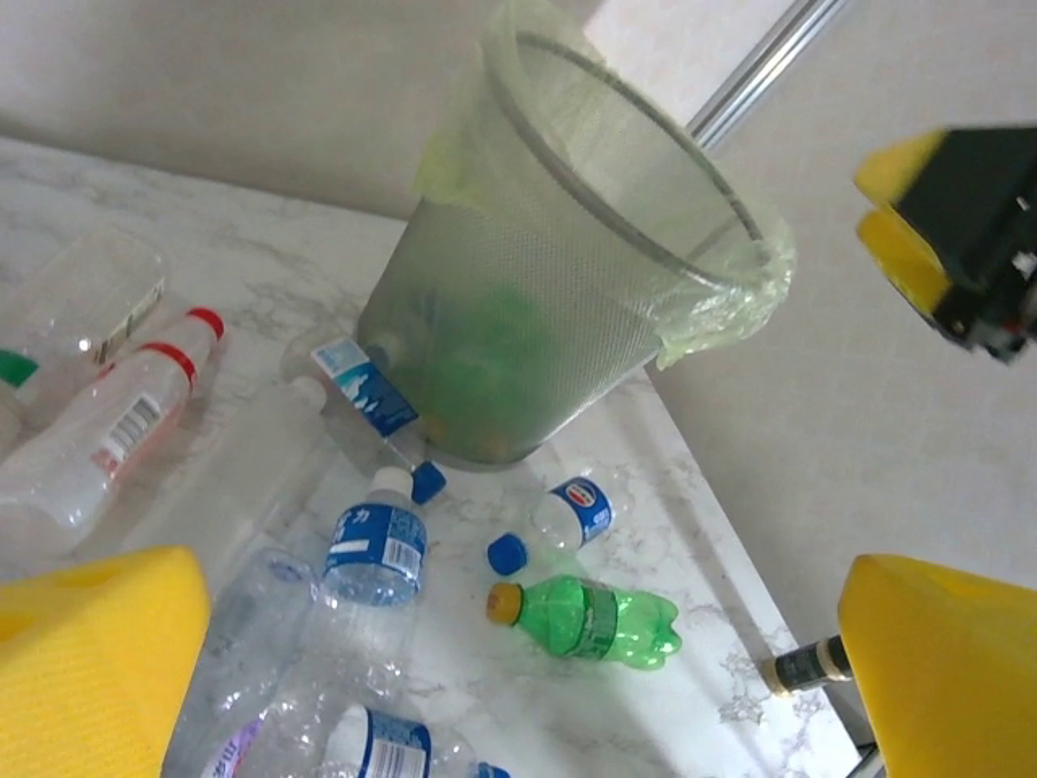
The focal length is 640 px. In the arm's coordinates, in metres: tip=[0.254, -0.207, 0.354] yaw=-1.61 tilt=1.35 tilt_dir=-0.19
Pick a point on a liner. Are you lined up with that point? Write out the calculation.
Liner: at (731, 300)
Where the gripper would land, going straight down: below the picture
Gap right in the picture ≈ 0.201 m
Gap up in the picture ≈ 0.286 m
Picture right, in the arm's axes = (cos(yaw), sin(yaw)) = (cos(-1.61), sin(-1.61)) = (-0.039, -0.999)
Picture up, in the arm's axes = (-sin(yaw), cos(yaw)) = (0.999, -0.039)
Move = gap right × picture right + gap up × picture up = 0.201 × (-0.039, -0.999) + 0.286 × (0.999, -0.039) = (0.278, -0.212) m
Target = tip + move = (0.254, -0.207) + (0.278, -0.212) = (0.532, -0.419) m
Length of the move = √(0.278² + (-0.212)²) = 0.350 m
Lined up (within 0.02 m)? 0.350 ≥ 0.02, so no
